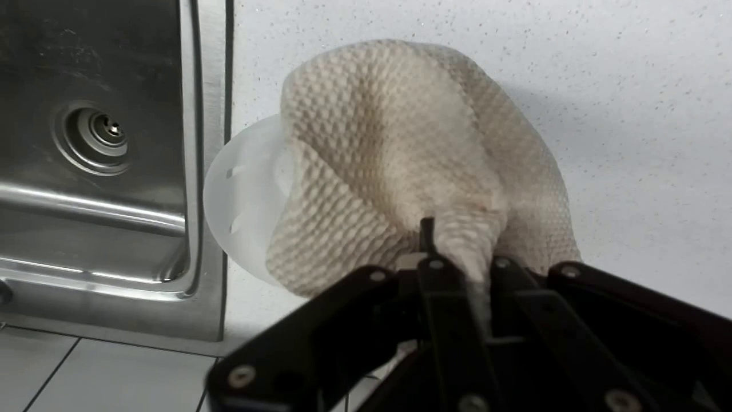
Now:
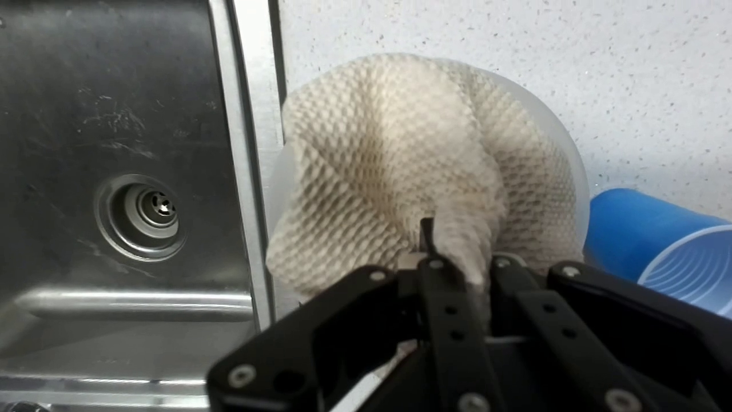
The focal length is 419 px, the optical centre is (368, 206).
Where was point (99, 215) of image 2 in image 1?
[54, 128]
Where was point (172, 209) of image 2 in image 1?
[122, 131]
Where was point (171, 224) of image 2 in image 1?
[121, 144]
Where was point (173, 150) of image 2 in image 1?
[128, 89]
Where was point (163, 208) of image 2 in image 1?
[114, 129]
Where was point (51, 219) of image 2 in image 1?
[8, 123]
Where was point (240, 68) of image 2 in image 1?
[194, 49]
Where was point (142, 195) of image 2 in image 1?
[94, 116]
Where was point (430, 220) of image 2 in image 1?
moved
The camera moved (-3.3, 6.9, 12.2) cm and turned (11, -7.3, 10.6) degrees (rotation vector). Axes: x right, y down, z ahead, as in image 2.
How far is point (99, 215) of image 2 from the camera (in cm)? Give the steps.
In image 1: (54, 128)
Lens distortion: small
Corrected for the turn = (54, 128) rotated by (-11, 7.3, -10.6) degrees = (130, 261)
Parallax in y = 261 - 215 = 46 px
Pixels from centre = 261 - 206 = 55 px
Depth = (focal length × move down - pixels from centre × move ahead) / parallax = (419 × 6.9 - 55 × 12.2) / 46 = (2891.1 - 671) / 46 = 2220.1 / 46 = 48.3 cm
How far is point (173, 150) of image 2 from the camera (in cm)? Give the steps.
In image 1: (128, 89)
Lens distortion: small
Corrected for the turn = (128, 89) rotated by (-11, 7.3, -10.6) degrees = (190, 213)
Parallax in y = 213 - 150 = 63 px
Pixels from centre = 213 - 206 = 7 px
Depth = (focal length × move down - pixels from centre × move ahead) / parallax = (419 × 6.9 - 7 × 12.2) / 63 = (2891.1 - 85.4) / 63 = 2805.7 / 63 = 44.5 cm
